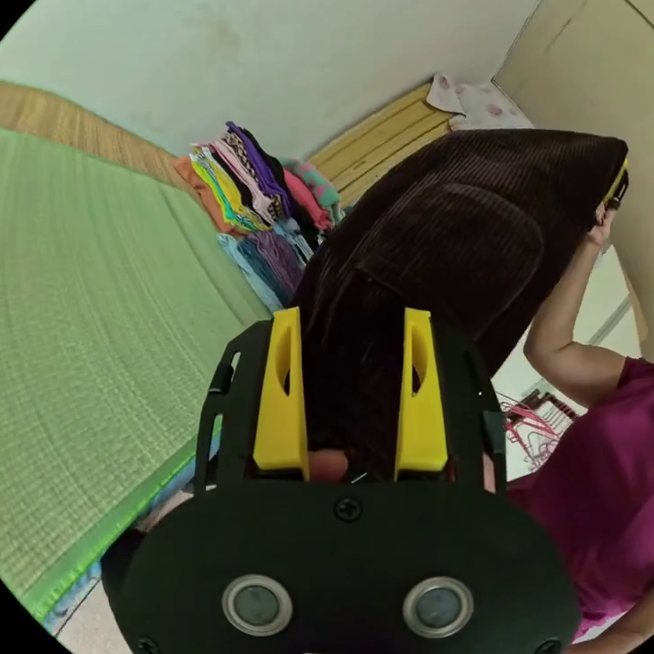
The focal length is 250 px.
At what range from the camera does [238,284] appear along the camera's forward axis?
937 mm

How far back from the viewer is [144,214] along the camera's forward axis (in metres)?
0.641

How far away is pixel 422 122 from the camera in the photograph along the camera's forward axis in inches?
63.03

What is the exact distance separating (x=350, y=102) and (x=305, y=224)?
1121 mm

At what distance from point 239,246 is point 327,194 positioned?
0.737 meters

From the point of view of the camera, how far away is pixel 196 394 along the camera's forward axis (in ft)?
1.632

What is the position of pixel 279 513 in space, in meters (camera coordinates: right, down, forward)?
(-0.012, 0.042, 0.048)

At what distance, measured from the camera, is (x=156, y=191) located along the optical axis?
75.4 cm

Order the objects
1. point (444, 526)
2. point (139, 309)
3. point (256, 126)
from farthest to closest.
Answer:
1. point (256, 126)
2. point (139, 309)
3. point (444, 526)

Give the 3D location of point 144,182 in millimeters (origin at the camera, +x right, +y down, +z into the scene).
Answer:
(-692, -522, 706)

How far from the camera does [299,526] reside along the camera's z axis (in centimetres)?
4.6

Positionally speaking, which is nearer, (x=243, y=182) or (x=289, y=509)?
(x=289, y=509)

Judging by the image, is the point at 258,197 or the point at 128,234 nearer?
the point at 128,234

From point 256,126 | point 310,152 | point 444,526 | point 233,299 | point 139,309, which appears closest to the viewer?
point 444,526

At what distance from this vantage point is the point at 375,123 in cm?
172.4

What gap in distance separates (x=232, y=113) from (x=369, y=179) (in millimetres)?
1205

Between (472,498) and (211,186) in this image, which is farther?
(211,186)

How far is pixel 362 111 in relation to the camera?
65.05 inches

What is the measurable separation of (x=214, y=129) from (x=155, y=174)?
553mm

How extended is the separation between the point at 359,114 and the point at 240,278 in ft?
6.060

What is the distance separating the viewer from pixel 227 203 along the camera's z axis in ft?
3.406

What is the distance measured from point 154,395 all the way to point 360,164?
215.2cm

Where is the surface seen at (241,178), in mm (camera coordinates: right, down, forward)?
(-409, -679, 1014)
